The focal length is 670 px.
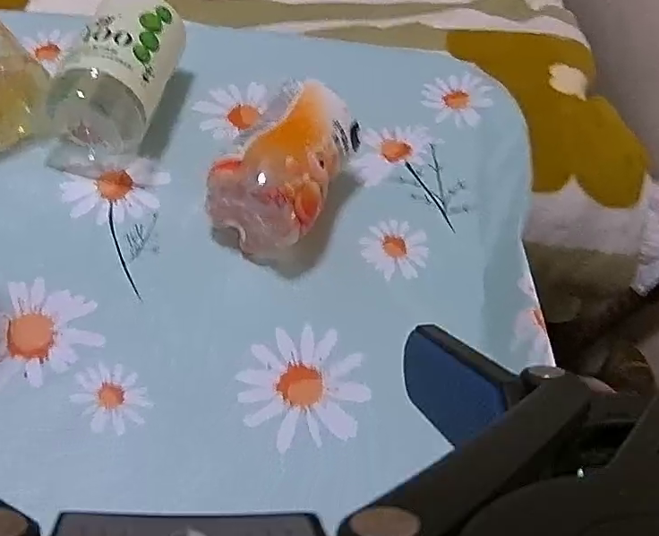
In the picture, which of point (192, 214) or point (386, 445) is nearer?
point (386, 445)

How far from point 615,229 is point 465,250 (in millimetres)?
279

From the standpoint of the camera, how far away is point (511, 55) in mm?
606

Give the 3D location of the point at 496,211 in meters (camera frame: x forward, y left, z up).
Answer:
(0.381, -0.098, 0.031)

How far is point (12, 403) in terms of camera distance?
0.926 ft

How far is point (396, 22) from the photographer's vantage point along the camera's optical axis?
66.7 cm

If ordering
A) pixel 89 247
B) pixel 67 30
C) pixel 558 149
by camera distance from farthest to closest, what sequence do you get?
pixel 558 149
pixel 67 30
pixel 89 247

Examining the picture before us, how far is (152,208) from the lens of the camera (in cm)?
35.7

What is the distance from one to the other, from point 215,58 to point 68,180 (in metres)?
0.14

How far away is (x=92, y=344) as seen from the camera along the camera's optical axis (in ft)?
1.01

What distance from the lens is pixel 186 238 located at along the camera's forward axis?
35.0 cm

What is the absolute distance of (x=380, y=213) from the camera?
0.38 m

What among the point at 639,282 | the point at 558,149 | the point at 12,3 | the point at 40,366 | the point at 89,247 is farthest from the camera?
the point at 639,282

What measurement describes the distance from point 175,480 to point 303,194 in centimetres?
14.7

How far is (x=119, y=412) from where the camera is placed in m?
0.29

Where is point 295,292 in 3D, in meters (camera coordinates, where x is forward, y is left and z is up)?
(0.346, 0.017, -0.013)

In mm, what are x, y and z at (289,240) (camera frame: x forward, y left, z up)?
(329, 20, 13)

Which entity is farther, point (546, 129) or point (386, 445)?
point (546, 129)

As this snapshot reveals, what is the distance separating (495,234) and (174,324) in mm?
184

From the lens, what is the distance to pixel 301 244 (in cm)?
36.2

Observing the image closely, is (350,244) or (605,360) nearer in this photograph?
(350,244)

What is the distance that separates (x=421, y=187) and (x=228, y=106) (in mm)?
131

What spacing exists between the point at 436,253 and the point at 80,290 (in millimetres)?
194
